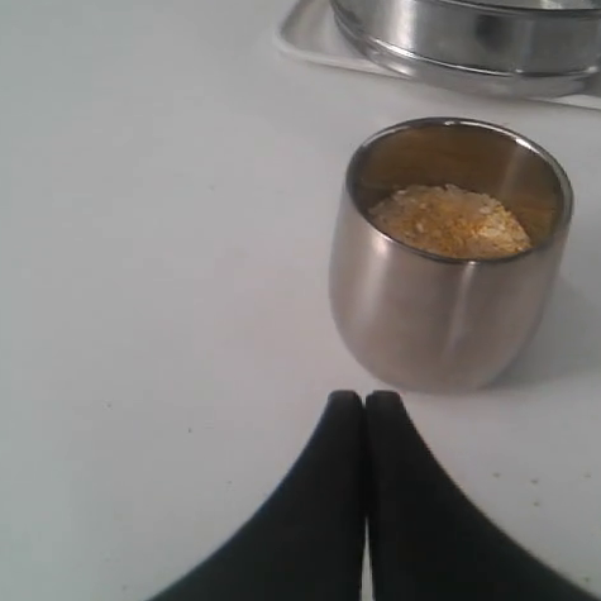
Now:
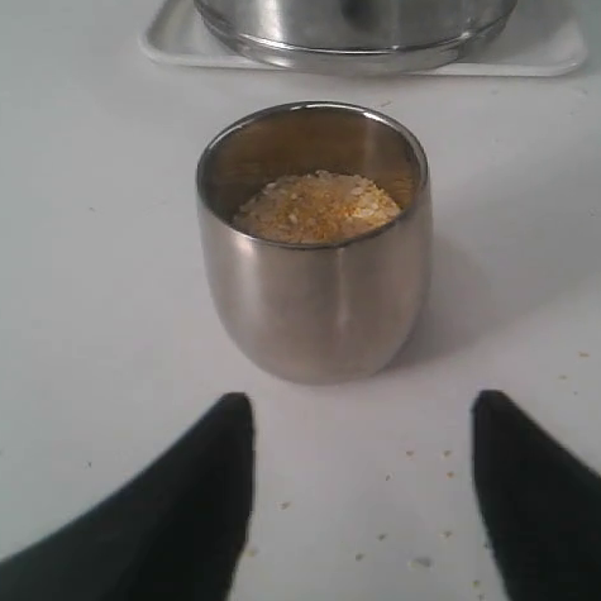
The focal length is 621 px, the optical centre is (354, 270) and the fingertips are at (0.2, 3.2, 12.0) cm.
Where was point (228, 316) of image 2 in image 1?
[342, 311]
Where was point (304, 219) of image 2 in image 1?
[430, 230]
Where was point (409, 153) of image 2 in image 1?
[555, 185]
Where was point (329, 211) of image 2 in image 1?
[456, 226]
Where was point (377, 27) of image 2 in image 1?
[508, 49]
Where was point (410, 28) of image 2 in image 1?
[542, 54]
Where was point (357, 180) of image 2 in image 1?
[485, 199]
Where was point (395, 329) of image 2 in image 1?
[505, 351]
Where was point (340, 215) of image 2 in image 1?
[467, 231]
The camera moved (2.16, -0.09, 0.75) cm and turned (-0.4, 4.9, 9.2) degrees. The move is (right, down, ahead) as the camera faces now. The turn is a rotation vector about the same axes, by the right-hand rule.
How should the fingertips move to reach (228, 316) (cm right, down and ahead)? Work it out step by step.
In image 1: (342, 311)
Lens distortion: small
Corrected for the turn = (342, 311) rotated by (0.4, -4.9, -9.2) degrees = (295, 313)
Parallax in x = 295 - 228 = 67 px
Pixels from centre = 295 - 354 = -59 px
Depth = (focal length · move right - pixels from centre · move ahead) / parallax = (621 · 2.16 - (-59) · 0.75) / 67 = (1341.36 - (-44.25)) / 67 = 1385.61 / 67 = 20.7 cm
Right of the camera = (x - centre x) · depth / focal length = (228 - 354) · 20.7 / 621 = -4.2 cm
Down from the camera = (y - centre y) · depth / focal length = (316 - 270) · 20.7 / 621 = 1.5 cm
Offset = (right, down, depth) - fingertips = (-4.2, 1.5, 20.7) - (0.2, 3.2, 12.0) = (-4.4, -1.7, 8.7) cm
Between the fingers? no
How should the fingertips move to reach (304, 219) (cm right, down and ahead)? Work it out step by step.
In image 1: (430, 230)
Lens distortion: small
Corrected for the turn = (430, 230) rotated by (0.4, -4.9, -9.2) degrees = (369, 219)
Parallax in x = 369 - 304 = 65 px
Pixels from centre = 369 - 354 = 15 px
Depth = (focal length · move right - pixels from centre · move ahead) / parallax = (621 · 2.16 - 15 · 0.75) / 65 = (1341.36 - 11.25) / 65 = 1330.11 / 65 = 20.5 cm
Right of the camera = (x - centre x) · depth / focal length = (304 - 354) · 20.5 / 621 = -1.7 cm
Down from the camera = (y - centre y) · depth / focal length = (219 - 270) · 20.5 / 621 = -1.7 cm
Offset = (right, down, depth) - fingertips = (-1.7, -1.7, 20.5) - (0.2, 3.2, 12.0) = (-1.9, -4.9, 8.5) cm
Between the fingers? no
